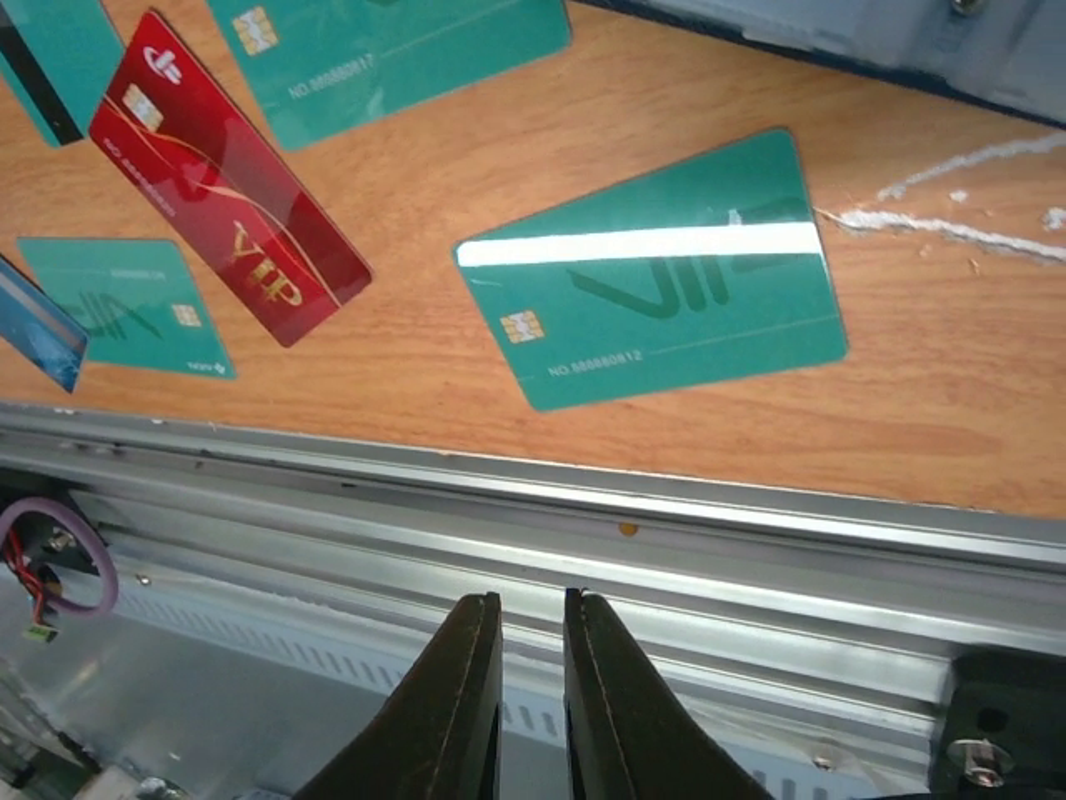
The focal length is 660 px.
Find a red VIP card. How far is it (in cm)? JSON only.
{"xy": [169, 125], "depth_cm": 18.1}
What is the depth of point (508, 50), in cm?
13.5
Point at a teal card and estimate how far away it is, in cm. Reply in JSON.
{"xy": [683, 275], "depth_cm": 14.9}
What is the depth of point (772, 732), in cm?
23.3
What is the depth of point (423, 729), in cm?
5.9
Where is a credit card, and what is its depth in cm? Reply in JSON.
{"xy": [327, 65], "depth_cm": 15.2}
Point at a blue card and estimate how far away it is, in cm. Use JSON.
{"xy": [60, 49], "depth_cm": 17.9}
